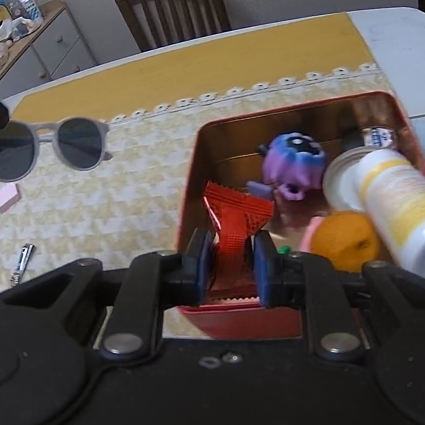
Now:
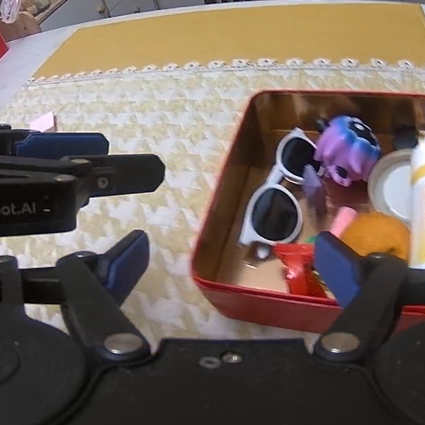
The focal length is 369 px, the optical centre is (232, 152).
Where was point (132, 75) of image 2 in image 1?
hidden
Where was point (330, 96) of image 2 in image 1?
[274, 114]
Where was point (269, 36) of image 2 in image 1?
[207, 72]
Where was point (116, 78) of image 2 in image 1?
hidden
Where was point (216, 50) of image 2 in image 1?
[160, 94]
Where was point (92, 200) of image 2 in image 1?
[67, 257]
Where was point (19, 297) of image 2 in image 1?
on the gripper
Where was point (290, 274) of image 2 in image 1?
hidden
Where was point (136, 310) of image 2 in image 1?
hidden
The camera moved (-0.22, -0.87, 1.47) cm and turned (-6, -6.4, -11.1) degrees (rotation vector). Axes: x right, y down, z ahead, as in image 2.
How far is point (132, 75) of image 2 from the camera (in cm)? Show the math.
In image 1: hidden, so can't triangulate
Depth ≈ 52.0 cm
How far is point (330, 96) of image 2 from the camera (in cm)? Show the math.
In image 1: (274, 114)
Lens distortion: small
Without the rotation = (274, 114) rotated by (6, 6.4, 11.1) degrees = (328, 87)
Shift in y = 87 - 96 = -9 px, too small to triangulate
Depth ≈ 30.6 cm
